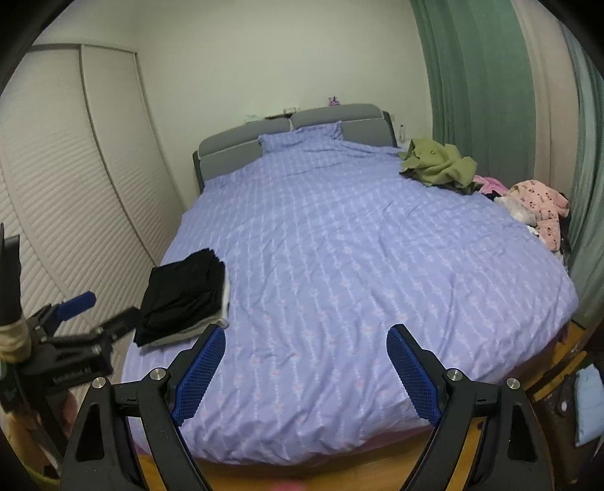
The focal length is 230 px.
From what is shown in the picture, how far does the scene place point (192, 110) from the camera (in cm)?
176.7

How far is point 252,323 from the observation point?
64.4 centimetres

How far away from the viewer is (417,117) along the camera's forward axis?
2.051m

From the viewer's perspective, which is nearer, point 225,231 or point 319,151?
point 225,231

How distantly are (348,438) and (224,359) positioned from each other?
1.252 feet

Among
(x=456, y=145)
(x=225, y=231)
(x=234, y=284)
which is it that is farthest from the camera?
(x=456, y=145)

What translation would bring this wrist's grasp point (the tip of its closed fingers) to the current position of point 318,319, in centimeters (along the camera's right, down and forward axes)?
(3.4, 11.8, 48.1)

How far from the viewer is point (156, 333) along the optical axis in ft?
1.869

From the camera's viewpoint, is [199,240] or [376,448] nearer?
[376,448]

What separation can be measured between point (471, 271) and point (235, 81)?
2395 millimetres

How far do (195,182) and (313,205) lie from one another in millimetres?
1785

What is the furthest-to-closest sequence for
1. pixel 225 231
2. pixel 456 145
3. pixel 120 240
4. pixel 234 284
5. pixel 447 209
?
pixel 456 145 → pixel 120 240 → pixel 225 231 → pixel 447 209 → pixel 234 284

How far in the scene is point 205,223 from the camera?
3.938 feet

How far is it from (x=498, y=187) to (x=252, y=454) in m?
2.259

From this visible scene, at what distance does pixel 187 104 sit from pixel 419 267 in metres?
2.435

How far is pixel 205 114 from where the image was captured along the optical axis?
182.3 cm

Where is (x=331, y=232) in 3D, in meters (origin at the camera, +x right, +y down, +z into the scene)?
(0.100, -0.111, 0.883)

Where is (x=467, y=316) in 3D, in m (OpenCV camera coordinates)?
(0.443, 0.150, 0.513)

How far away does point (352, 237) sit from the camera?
0.839 m

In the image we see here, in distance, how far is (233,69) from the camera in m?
1.604

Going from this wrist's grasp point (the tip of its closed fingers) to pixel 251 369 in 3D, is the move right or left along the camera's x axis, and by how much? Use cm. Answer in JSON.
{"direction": "left", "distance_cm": 13.5}

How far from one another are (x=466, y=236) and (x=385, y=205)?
0.383 metres

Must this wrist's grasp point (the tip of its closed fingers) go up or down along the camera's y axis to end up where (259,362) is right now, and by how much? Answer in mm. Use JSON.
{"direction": "down", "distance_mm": 221}

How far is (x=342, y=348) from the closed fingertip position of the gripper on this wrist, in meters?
0.450

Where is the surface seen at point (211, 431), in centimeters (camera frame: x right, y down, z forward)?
(-22.7, 41.2, 42.1)

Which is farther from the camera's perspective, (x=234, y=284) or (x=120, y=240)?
(x=120, y=240)

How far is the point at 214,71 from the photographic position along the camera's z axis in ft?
5.159
